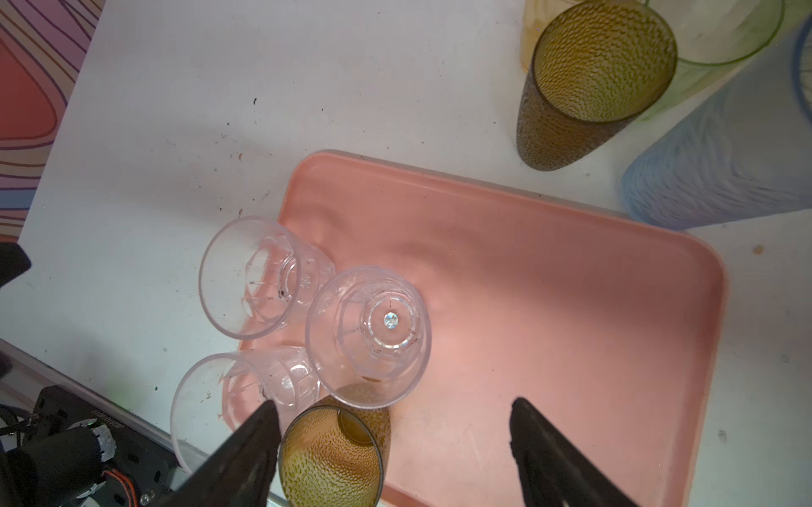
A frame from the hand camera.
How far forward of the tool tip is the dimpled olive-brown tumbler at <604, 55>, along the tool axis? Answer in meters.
0.165 meters

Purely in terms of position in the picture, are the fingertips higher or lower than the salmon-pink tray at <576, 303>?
lower

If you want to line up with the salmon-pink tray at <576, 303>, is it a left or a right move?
right

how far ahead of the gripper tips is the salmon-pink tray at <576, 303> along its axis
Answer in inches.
5.5 inches

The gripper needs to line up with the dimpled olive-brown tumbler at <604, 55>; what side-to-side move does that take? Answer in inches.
right: 5.6 inches

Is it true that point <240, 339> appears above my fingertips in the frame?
yes

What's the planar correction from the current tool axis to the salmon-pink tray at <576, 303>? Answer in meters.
right: 0.157 meters, down: 0.057 meters

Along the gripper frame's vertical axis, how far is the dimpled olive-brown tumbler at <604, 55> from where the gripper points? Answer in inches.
up: 4.5 inches

